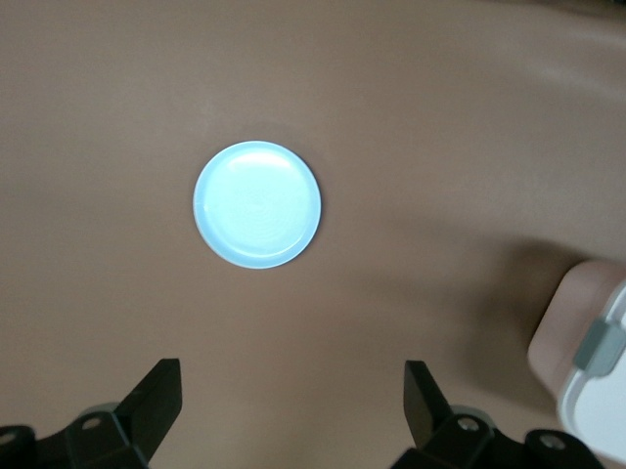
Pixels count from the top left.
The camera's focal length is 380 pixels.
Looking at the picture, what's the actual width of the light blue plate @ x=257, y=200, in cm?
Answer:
My estimate is 18.6 centimetres.
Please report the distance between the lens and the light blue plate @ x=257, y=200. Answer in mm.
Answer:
561 millimetres from the camera.
